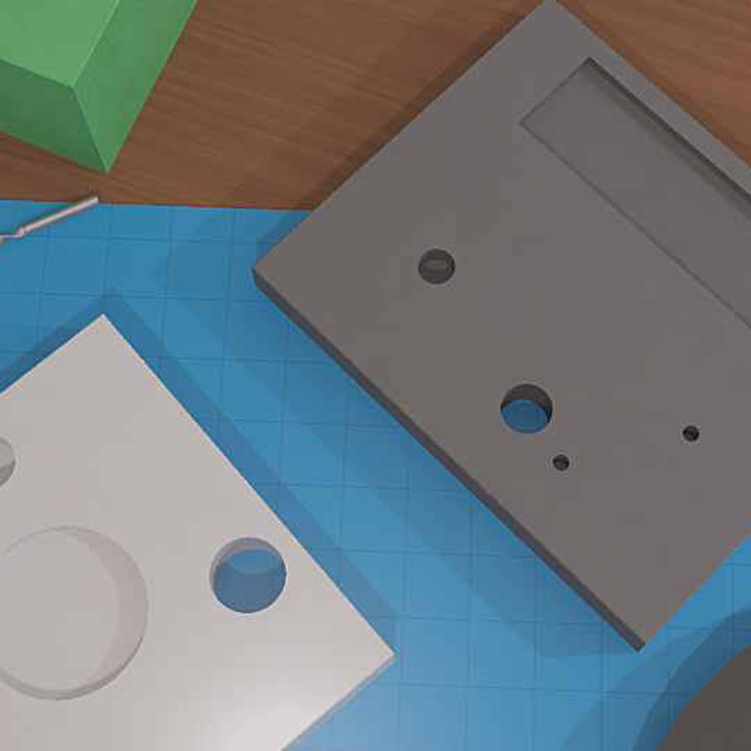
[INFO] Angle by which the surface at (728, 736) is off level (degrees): 16
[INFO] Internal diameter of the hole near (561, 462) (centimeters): 0.5
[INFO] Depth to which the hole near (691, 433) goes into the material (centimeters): 0.9
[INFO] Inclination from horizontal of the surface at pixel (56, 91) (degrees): 90
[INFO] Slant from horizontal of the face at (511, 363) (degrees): 0
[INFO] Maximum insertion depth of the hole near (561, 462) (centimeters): 0.8
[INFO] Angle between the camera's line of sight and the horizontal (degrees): 72
